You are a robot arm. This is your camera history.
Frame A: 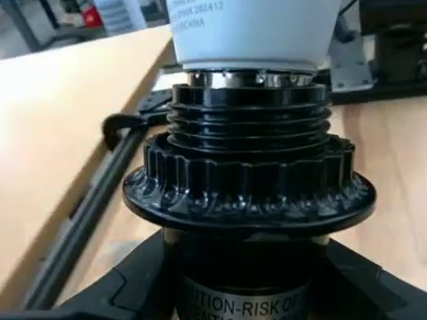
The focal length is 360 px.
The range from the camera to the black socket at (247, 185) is 2.6 in.
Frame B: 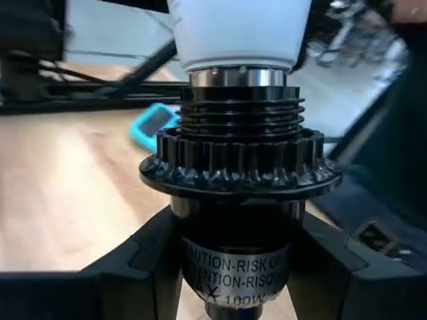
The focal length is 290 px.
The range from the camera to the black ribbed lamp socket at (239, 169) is 2.7 in.
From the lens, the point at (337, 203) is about 21.5 in away.
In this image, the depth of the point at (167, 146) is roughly 3.1 in.
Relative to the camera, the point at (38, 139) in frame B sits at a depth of 16.0 in.
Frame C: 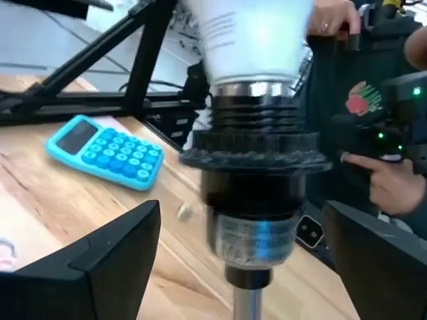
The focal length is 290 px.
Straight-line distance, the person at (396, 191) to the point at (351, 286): 14.4 in.
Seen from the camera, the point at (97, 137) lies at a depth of 17.8 in.
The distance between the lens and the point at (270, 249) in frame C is 3.7 in.
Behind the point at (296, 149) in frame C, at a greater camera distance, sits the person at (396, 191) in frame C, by 11.8 in.
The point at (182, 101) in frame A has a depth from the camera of 3.0 in.
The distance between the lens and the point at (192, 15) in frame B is 2.8 in.
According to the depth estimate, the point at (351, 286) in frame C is 3.4 in from the camera.
